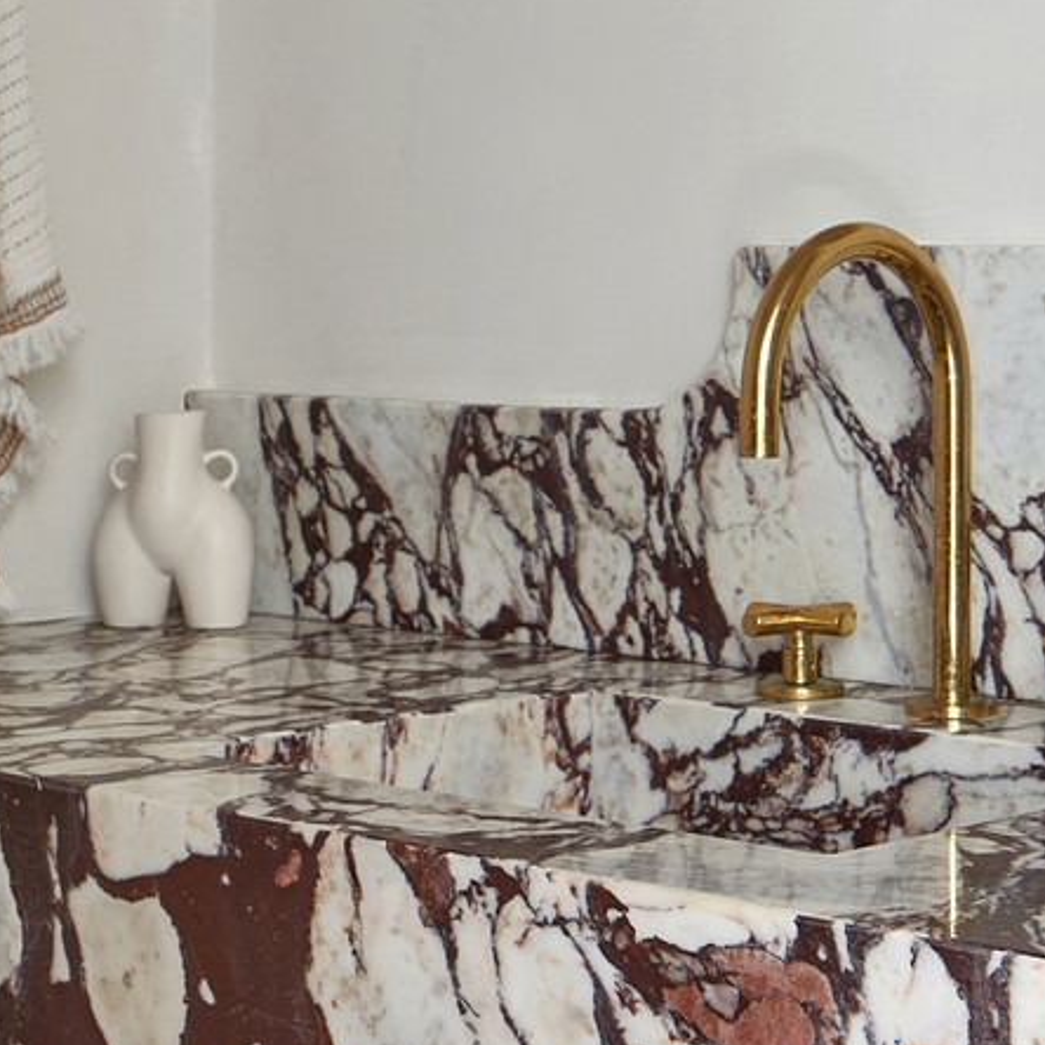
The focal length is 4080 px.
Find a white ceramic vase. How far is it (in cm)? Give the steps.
Position in the image: (184, 518)
Edge pixels: (151, 408), (220, 627)
Apparent size = √((220 - 151)² + (627 - 408)²) = 230 px
True size ≈ 14.1 cm
Depth = focal length · true size / apparent size = 4080 · 14.1 / 230 = 250.1 cm
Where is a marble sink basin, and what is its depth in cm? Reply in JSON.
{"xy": [688, 766], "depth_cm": 224.3}
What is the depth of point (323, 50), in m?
2.583
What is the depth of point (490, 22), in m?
2.481
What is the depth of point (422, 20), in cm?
251.9
